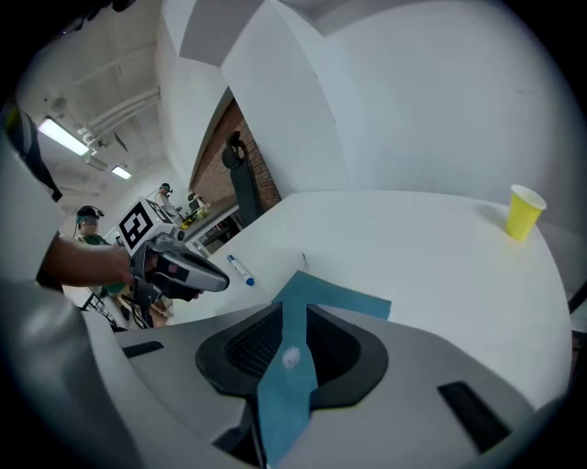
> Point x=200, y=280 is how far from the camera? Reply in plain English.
Relative to the camera, point x=200, y=280 sits at a depth of 17 cm.
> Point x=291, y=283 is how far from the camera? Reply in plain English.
Relative to the camera, point x=291, y=283 sits at a depth of 21 cm.
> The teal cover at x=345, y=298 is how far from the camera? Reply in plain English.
Relative to the camera, the teal cover at x=345, y=298 sits at a depth of 16 cm.
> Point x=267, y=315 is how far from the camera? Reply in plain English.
Relative to the camera, point x=267, y=315 sits at a depth of 9 cm.
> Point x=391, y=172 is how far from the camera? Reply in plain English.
Relative to the camera, point x=391, y=172 sits at a depth of 44 cm.
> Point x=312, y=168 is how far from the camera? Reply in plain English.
Relative to the camera, point x=312, y=168 sits at a depth of 47 cm.
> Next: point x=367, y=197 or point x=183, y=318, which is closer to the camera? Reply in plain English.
Of point x=367, y=197 and point x=183, y=318, the shallower in depth is point x=183, y=318.
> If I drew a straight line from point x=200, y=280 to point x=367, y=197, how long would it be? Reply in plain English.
The Euclidean distance from point x=200, y=280 to point x=367, y=197 measures 41 cm.
